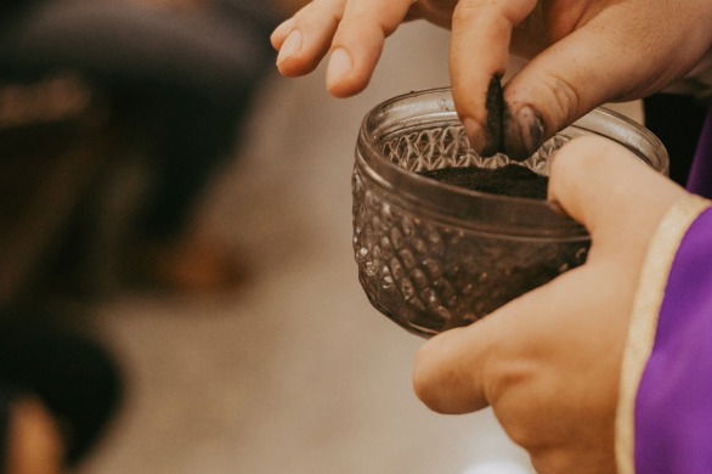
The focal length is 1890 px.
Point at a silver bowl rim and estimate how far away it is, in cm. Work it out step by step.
Pixel: (514, 206)
Edge pixels: (356, 165), (666, 170)
Apparent size = √((666 − 356)² + (170 − 165)²) = 310 px
True size ≈ 11.1 cm
Depth = focal length × true size / apparent size = 1890 × 11.1 / 310 = 67.7 cm
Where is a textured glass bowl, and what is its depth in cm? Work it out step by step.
Pixel: (451, 224)
Edge pixels: (352, 238), (665, 170)
Apparent size = √((665 − 352)² + (238 − 170)²) = 320 px
True size ≈ 11.7 cm
Depth = focal length × true size / apparent size = 1890 × 11.7 / 320 = 69.1 cm
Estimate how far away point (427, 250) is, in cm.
68.6
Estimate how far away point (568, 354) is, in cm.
64.7
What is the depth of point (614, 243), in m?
0.654
